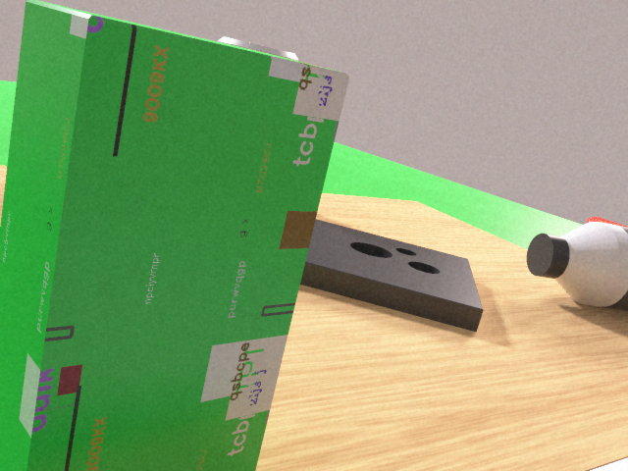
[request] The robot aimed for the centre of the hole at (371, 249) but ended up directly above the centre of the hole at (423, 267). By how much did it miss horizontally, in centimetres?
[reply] 3.6 cm
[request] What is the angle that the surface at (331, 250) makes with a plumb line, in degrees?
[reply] 90 deg
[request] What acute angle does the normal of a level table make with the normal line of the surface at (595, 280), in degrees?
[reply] 78 deg
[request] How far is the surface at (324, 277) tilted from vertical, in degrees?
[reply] 0 deg
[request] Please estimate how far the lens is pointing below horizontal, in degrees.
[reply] 15 deg
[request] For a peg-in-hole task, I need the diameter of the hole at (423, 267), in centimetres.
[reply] 2.1 cm
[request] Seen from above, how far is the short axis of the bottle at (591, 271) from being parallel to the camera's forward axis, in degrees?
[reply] 13 deg
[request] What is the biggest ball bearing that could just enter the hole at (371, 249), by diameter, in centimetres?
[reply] 2.8 cm
